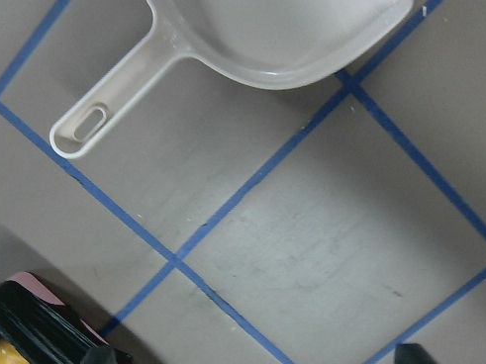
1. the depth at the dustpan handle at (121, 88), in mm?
around 371 mm
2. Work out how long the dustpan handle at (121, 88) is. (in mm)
around 152 mm
